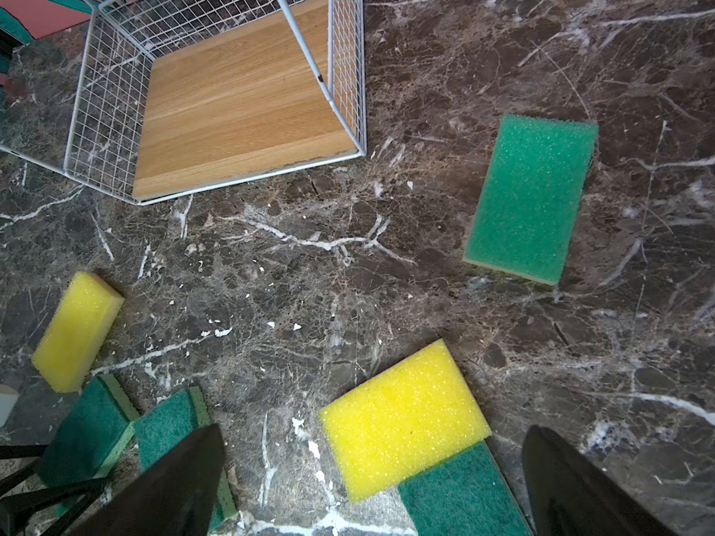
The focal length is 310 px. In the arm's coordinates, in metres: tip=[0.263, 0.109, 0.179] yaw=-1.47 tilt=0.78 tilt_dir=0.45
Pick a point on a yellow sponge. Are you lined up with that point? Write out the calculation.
Yellow sponge: at (402, 421)
Going straight down, the gripper lands at: (432, 392)
Gap right in the picture ≈ -0.023 m
Gap up in the picture ≈ -0.019 m
Picture right, in the arm's axes = (cos(yaw), sin(yaw)) = (cos(-1.47), sin(-1.47)) = (0.101, -0.995)
Picture up, in the arm's axes = (-sin(yaw), cos(yaw)) = (0.995, 0.101)
Move = gap right × picture right + gap up × picture up = -0.023 × (0.101, -0.995) + (-0.019) × (0.995, 0.101) = (-0.021, 0.021) m
Target = tip + move = (0.263, 0.109) + (-0.021, 0.021) = (0.242, 0.130) m
Length of the move = √((-0.021)² + 0.021²) = 0.030 m
Lined up (within 0.02 m)? 0.030 ≥ 0.02, so no
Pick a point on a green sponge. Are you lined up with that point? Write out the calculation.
Green sponge: at (530, 200)
Going straight down, the gripper lands at: (432, 392)
Gap right in the picture ≈ 0.081 m
Gap up in the picture ≈ 0.129 m
Picture right, in the arm's axes = (cos(yaw), sin(yaw)) = (cos(-1.47), sin(-1.47)) = (0.101, -0.995)
Picture up, in the arm's axes = (-sin(yaw), cos(yaw)) = (0.995, 0.101)
Move = gap right × picture right + gap up × picture up = 0.081 × (0.101, -0.995) + 0.129 × (0.995, 0.101) = (0.137, -0.068) m
Target = tip + move = (0.263, 0.109) + (0.137, -0.068) = (0.400, 0.041) m
Length of the move = √(0.137² + (-0.068)²) = 0.153 m
Lined up (within 0.02 m)? 0.153 ≥ 0.02, so no
